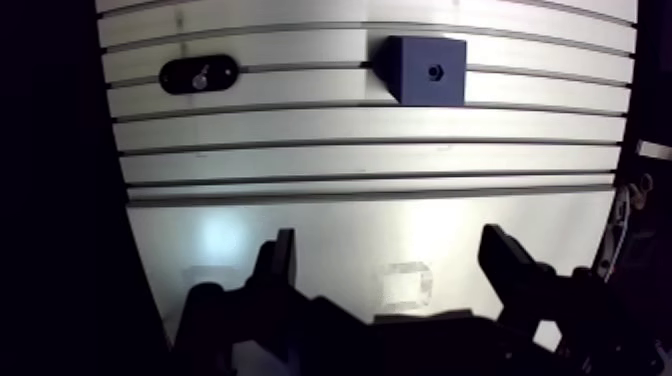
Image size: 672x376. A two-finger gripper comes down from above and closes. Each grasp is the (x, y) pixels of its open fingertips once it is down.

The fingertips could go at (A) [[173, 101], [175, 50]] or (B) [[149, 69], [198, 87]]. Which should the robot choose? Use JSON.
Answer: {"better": "A", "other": "finger_hits_object"}

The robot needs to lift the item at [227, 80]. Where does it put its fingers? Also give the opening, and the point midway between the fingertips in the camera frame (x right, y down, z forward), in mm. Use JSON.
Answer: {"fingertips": [[197, 47], [200, 99]], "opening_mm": 67, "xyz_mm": [-154, -149, 450]}

